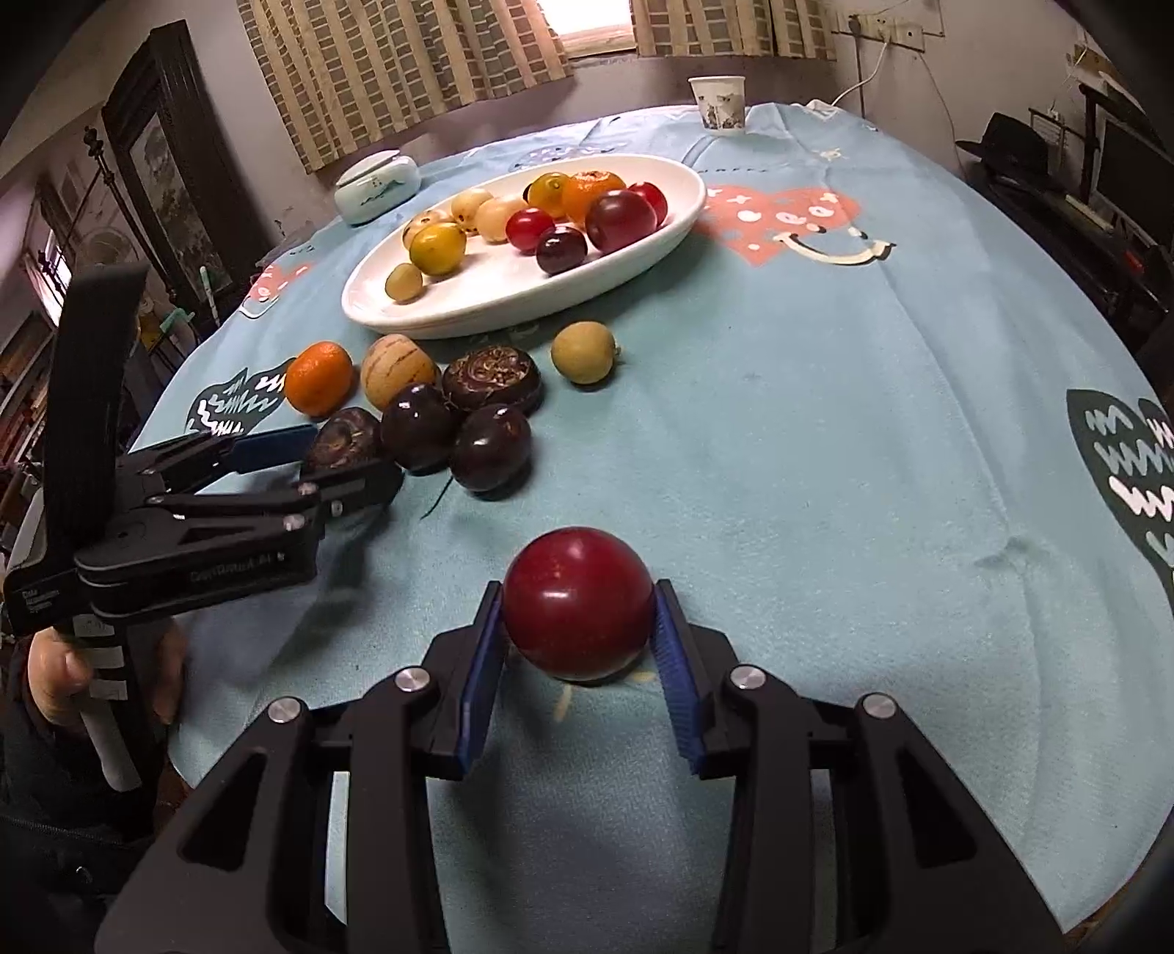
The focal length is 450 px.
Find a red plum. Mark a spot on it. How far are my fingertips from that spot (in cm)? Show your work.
Where the fingertips would meet: at (584, 604), depth ≈ 12.9 cm
Red plum: at (578, 602), depth ≈ 9.8 cm
Ahead = object depth - fingertip depth = 9.8 - 12.9 = -3.1 cm
Right of the fingertips ≈ -0.2 cm
Down from the fingertips ≈ -0.9 cm
Straight-line distance = √(ahead² + right² + down²) = √((-3.1)² + (-0.2)² + (-0.9)²) = 3.2 cm
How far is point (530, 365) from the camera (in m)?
0.183
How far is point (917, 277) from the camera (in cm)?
18.0
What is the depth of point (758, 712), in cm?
6.6
